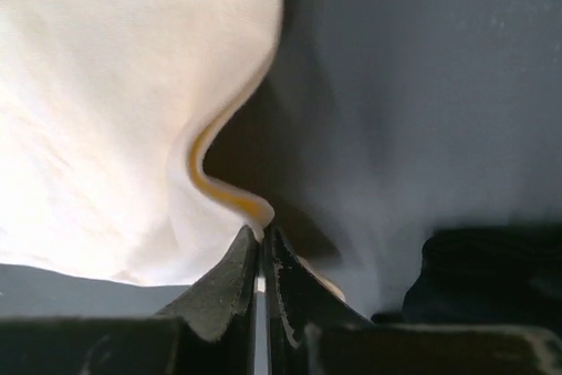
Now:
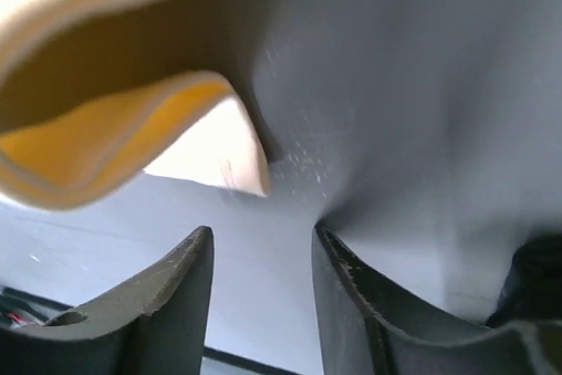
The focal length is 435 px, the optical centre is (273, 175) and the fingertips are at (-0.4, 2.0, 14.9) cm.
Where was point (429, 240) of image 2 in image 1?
[367, 247]
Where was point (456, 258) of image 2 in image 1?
[384, 256]
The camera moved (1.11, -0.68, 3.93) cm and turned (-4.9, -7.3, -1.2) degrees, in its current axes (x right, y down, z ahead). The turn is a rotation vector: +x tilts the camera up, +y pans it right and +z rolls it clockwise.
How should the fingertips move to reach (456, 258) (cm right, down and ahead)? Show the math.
Same point in image 1: (384, 256)
Lens distortion: small
Without the rotation = (384, 256) rotated by (4.9, 7.3, 1.2) degrees = (442, 223)
Parallax in y = 223 − 258 = -35 px
Pixels from centre = 223 − 175 = 48 px
Depth = (focal length × move down − pixels from centre × move ahead) / parallax = (435 × (-0.68) − 48 × 3.93) / (-35) = (-295.8 − 188.64) / (-35) = -484.44 / (-35) = 13.8 cm
Right of the camera = (x − centre x) × depth / focal length = (456 − 273) × 13.8 / 435 = 5.8 cm
Down from the camera = (y − centre y) × depth / focal length = (258 − 175) × 13.8 / 435 = 2.6 cm
From the fingertips = (right, down, depth) − fingertips = (5.8, 2.6, 13.8) − (-0.4, 2.0, 14.9) = (6.2, 0.6, -1.1) cm
Would closing now pinch that exact spot? no
